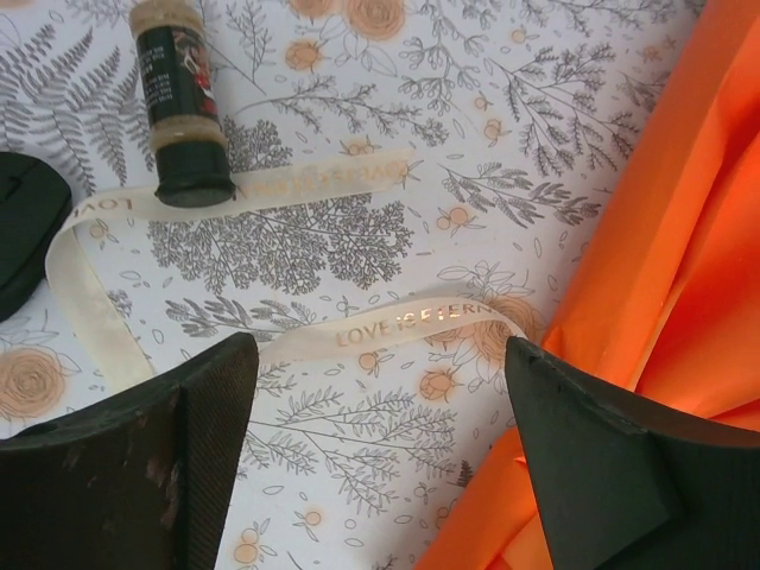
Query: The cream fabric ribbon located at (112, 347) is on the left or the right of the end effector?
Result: left
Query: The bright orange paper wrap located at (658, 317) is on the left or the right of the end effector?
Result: right
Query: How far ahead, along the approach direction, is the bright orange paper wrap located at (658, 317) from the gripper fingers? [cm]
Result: 6.7 centimetres
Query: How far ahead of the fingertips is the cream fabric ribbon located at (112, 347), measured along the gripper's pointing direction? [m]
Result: 0.061 metres
